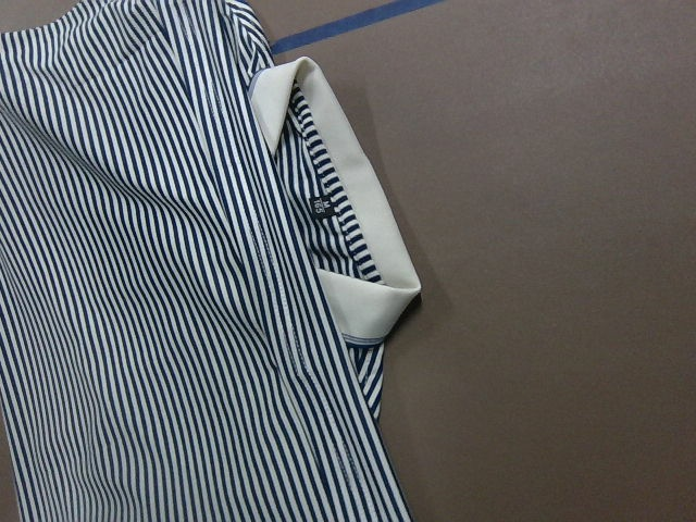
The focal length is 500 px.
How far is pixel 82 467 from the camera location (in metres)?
0.37

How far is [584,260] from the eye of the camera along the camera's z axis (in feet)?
0.88

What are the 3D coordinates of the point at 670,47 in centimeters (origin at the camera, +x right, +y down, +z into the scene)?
(16.8, -11.1, 26.2)

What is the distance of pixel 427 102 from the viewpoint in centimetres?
30.2

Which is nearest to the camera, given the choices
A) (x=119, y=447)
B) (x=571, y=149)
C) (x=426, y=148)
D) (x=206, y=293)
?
(x=571, y=149)

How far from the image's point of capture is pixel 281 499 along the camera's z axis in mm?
308

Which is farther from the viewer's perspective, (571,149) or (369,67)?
(369,67)

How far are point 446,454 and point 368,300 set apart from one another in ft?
0.32

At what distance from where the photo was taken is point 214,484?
1.075 ft

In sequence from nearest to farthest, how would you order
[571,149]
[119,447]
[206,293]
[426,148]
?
[571,149], [426,148], [206,293], [119,447]

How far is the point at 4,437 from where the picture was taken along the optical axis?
39.8 centimetres

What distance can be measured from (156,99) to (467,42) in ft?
0.71

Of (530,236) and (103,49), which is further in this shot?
(103,49)

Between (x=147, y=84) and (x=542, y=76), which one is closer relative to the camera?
(x=542, y=76)

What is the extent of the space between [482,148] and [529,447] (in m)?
0.17

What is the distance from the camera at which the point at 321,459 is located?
11.79 inches

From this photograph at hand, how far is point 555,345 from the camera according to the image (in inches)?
10.61

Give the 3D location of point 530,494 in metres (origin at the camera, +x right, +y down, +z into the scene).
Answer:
(0.096, 0.125, 0.268)

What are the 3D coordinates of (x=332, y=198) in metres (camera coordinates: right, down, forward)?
(-0.011, -0.037, 0.308)

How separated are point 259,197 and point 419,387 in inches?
5.98

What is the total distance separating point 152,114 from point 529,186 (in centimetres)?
25.9

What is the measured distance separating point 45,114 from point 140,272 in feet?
0.48

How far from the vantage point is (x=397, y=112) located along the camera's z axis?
0.31 m
